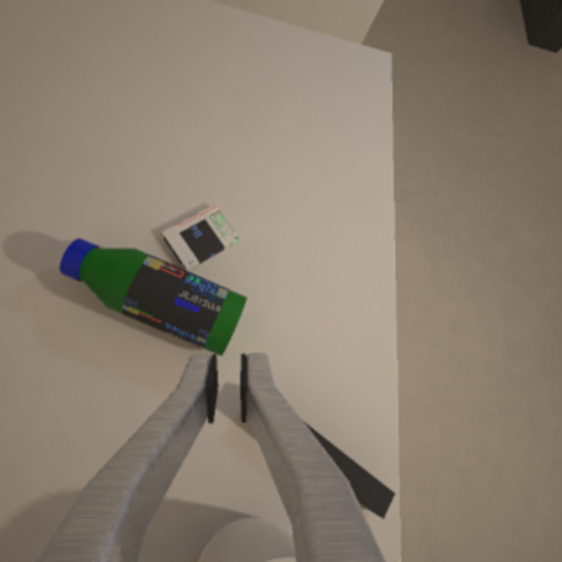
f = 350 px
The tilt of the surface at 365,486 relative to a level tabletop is 0 degrees.
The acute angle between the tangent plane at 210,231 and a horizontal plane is 0 degrees.
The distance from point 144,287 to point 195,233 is 8.1 cm.
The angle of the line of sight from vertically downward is 24 degrees.
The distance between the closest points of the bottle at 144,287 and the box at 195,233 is 1.2 cm.
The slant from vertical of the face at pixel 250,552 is 1 degree.
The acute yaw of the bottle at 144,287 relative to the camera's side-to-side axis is 20 degrees.
